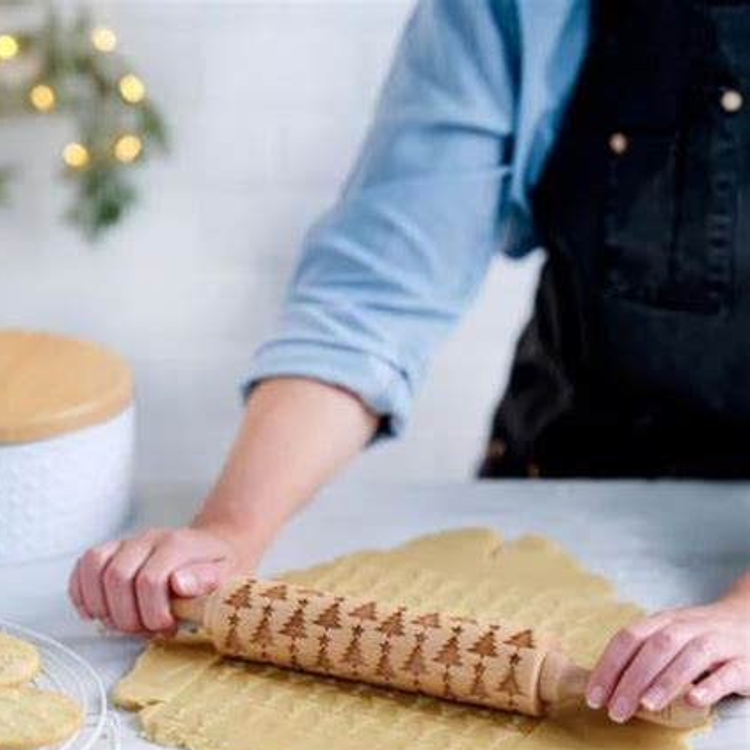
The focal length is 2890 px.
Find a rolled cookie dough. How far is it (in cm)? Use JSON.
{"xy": [402, 722], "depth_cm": 176.1}
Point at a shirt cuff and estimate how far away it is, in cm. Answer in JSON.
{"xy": [340, 374], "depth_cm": 206.5}
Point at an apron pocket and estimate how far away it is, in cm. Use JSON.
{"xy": [674, 212], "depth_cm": 213.4}
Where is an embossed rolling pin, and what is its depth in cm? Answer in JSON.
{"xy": [400, 647], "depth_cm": 177.0}
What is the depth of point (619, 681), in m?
1.728
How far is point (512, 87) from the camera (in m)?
2.131
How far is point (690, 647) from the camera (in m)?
1.736
